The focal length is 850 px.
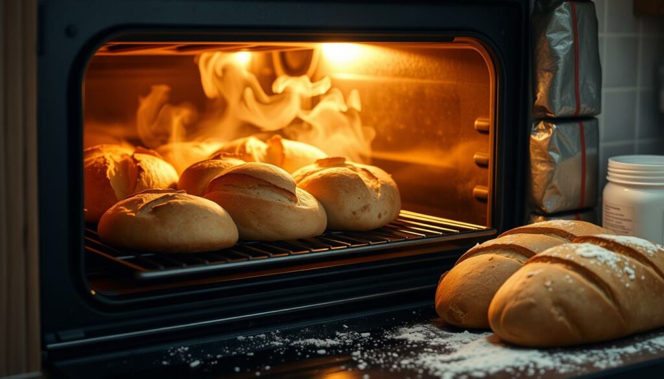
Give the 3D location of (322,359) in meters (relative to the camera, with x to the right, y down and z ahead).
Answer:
(-0.01, 0.22, 1.11)

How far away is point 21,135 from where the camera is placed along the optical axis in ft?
3.43

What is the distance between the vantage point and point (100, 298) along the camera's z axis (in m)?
1.14

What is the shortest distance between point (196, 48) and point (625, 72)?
2.69 ft

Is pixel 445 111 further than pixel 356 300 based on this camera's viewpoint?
Yes

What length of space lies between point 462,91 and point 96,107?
0.75 metres

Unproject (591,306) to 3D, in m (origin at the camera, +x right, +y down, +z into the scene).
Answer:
(0.33, 0.15, 1.09)

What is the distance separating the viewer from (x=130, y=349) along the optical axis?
1154 millimetres

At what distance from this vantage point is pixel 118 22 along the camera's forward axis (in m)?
1.11

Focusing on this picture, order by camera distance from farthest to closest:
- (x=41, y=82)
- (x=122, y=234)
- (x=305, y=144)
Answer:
(x=305, y=144), (x=122, y=234), (x=41, y=82)

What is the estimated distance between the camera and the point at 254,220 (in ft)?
4.42

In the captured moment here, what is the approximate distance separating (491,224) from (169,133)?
0.75 m

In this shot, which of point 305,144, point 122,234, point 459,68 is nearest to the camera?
point 122,234

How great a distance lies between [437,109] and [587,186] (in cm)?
32

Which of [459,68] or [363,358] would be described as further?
[459,68]

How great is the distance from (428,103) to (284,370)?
2.47ft

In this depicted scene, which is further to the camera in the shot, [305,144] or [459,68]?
[305,144]

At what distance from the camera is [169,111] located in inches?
72.8

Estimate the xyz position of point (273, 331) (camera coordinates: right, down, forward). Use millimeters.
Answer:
(-85, 208, 1241)

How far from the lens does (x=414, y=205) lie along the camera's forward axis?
1.75 metres

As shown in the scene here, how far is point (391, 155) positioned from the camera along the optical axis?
70.9 inches

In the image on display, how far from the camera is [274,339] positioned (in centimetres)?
121

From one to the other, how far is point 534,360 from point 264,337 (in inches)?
14.9
